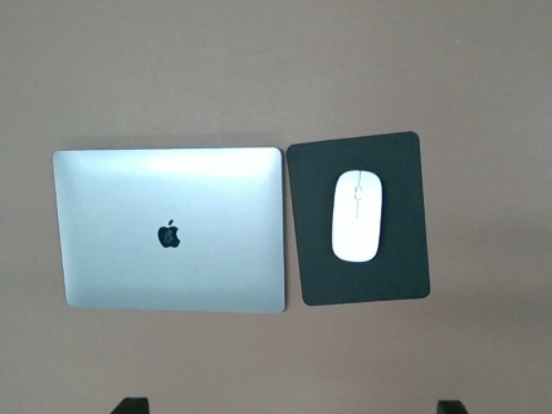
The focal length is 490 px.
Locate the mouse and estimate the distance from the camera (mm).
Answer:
(356, 217), 586 mm

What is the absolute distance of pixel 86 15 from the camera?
2.145 feet

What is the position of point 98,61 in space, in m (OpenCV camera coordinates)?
(-0.224, -0.184, 0.656)

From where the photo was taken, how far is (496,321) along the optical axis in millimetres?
585

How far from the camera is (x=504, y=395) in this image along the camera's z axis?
59.0 centimetres

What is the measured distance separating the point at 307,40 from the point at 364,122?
0.392ft

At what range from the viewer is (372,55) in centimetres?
58.9

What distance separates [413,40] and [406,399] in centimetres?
45.3

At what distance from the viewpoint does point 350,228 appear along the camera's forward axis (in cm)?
58.9

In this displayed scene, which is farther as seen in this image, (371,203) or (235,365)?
(235,365)

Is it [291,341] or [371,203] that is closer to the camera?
[371,203]

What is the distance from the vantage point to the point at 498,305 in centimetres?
58.3

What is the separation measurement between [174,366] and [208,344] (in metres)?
0.061

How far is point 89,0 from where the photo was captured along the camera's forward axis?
0.651 meters

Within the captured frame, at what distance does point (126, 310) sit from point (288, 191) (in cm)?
27.8

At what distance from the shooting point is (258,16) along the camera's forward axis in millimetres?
612

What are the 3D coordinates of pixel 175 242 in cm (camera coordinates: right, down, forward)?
(-12.9, 4.7, 64.8)
